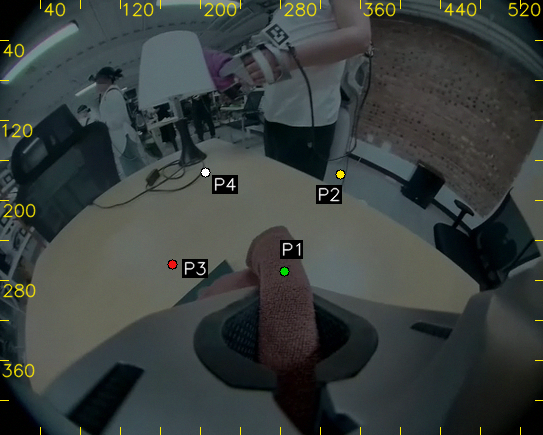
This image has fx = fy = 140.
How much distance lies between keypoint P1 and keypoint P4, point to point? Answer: 0.370 m.
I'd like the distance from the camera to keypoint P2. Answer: 1.828 m.
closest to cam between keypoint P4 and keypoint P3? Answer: Keypoint P3.
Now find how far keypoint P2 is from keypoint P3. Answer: 2.120 m.
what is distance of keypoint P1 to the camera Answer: 0.090 m.
